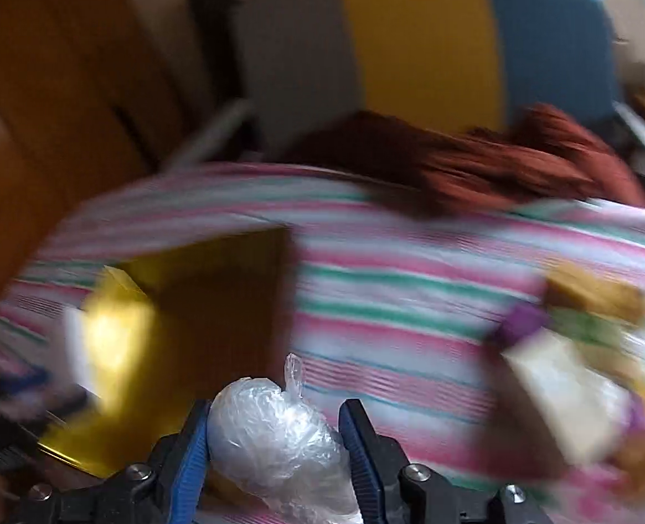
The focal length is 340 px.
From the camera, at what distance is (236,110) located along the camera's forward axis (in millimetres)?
979

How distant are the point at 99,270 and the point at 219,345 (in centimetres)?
33.9

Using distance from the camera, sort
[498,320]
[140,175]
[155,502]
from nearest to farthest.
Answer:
1. [155,502]
2. [498,320]
3. [140,175]

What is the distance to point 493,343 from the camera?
0.276 m

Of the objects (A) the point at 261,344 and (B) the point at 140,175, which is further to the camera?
(B) the point at 140,175

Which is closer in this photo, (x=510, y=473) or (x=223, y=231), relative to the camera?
(x=510, y=473)

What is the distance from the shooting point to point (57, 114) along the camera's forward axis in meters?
0.801

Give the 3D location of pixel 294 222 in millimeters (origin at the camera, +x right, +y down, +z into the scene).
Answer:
(-37, -53, 450)

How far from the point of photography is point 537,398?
18.9 cm

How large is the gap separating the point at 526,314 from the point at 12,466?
0.403 meters

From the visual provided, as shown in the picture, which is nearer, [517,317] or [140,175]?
[517,317]

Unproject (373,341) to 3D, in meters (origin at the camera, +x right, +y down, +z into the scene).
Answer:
(0.048, 0.070, 0.302)

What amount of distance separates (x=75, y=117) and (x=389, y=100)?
39.80 inches

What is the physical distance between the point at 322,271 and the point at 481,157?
0.256 m

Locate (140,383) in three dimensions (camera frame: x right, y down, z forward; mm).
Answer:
(-202, 131, 322)

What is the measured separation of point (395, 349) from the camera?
0.292 m

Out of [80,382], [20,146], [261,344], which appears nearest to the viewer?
[80,382]

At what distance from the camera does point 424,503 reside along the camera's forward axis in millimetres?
60

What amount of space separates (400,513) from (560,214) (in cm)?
44.4

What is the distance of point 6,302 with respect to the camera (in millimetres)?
563

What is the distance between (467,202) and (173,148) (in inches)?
51.78

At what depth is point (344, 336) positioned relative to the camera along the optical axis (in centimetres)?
31.2

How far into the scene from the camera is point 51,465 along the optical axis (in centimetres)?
25.5
